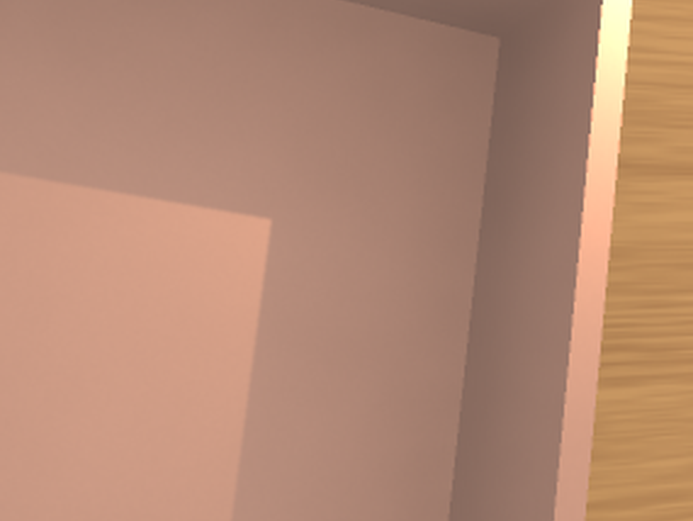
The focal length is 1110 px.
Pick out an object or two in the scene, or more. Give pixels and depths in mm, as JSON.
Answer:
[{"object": "tray", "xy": [100, 303], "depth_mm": 153}]

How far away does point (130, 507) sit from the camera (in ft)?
0.494

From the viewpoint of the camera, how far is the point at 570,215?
14.1cm

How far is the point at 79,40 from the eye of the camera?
156 mm

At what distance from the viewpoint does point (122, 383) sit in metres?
0.152

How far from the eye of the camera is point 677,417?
17.9cm

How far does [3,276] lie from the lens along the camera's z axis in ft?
0.490

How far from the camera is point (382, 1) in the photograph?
0.543 feet
